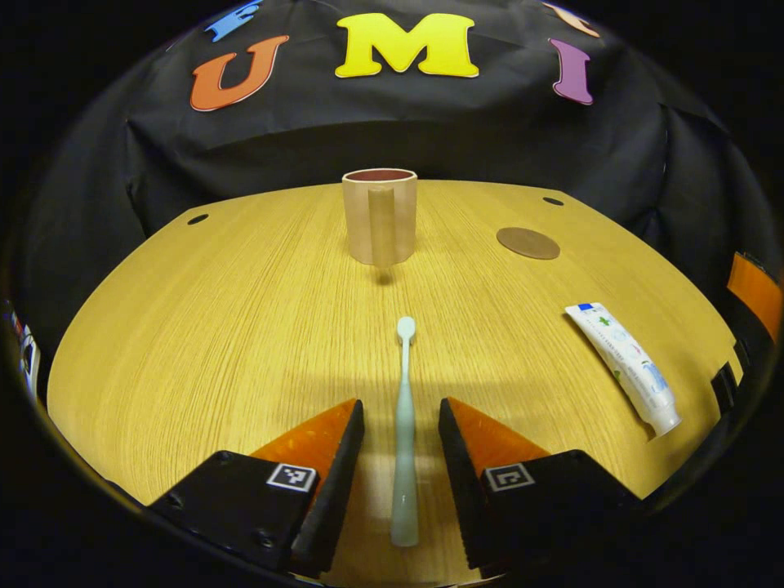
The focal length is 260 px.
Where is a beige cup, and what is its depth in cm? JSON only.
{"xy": [398, 184], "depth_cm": 20.6}
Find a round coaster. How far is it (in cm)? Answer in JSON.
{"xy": [525, 242], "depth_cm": 32.3}
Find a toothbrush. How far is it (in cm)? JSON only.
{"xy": [405, 492], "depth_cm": 10.1}
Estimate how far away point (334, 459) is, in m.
0.082
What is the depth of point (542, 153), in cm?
53.4
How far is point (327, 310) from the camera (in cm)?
21.3
